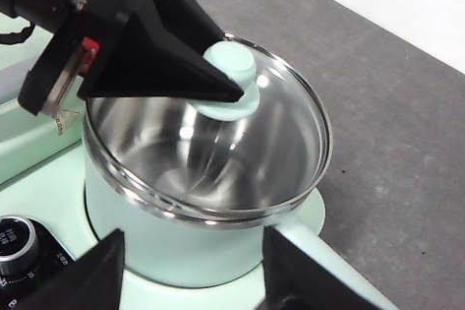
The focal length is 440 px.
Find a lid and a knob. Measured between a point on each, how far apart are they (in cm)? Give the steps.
Lid: at (190, 166), depth ≈ 32.5 cm
Knob: at (9, 241), depth ≈ 27.7 cm
Difference across the image ≈ 12.0 cm
Depth difference = 32.5 - 27.7 = 4.8 cm
Total distance = sqrt(difference across the image^2 + depth difference^2) = sqrt(12.0^2 + 4.8^2) = 12.9 cm
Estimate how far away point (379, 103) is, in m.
0.55
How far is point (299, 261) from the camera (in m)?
0.10
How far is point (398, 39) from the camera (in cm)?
65.5
